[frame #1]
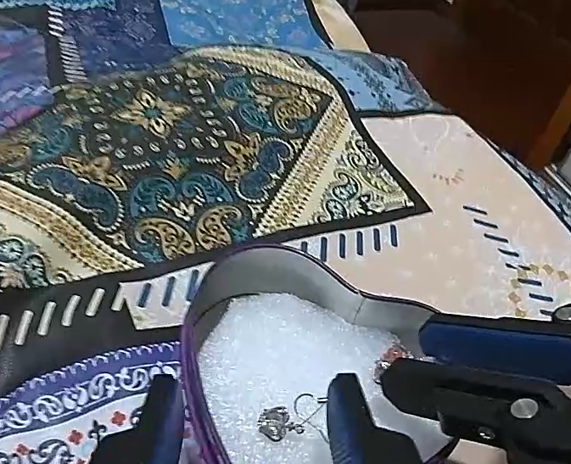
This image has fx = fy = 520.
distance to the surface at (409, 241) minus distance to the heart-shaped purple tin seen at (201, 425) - 11.3 cm
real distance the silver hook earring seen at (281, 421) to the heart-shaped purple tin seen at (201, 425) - 2.6 cm
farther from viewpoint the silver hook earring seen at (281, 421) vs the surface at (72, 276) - the surface at (72, 276)
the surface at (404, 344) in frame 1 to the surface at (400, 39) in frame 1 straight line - 193.6 cm
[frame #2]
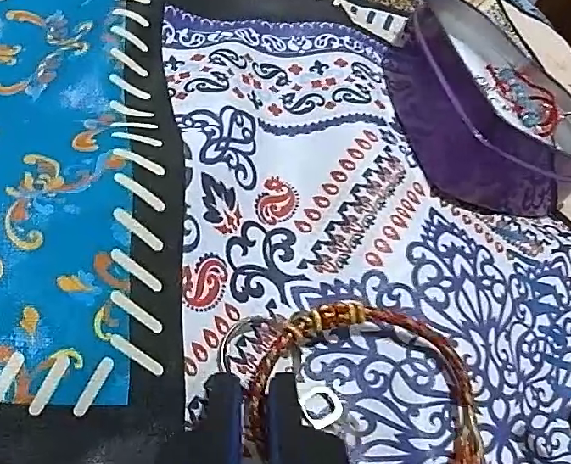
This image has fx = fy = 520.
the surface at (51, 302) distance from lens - 10.3 cm
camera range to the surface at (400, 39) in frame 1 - 190.6 cm
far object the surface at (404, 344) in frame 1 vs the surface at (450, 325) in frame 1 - the surface at (404, 344) in frame 1
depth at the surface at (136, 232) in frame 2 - 12.2 cm
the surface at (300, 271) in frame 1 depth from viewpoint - 18.9 cm
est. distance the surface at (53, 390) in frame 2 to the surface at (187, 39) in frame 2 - 12.9 cm
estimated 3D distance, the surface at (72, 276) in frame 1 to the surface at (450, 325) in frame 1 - 14.5 cm
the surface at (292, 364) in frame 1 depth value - 17.0 cm
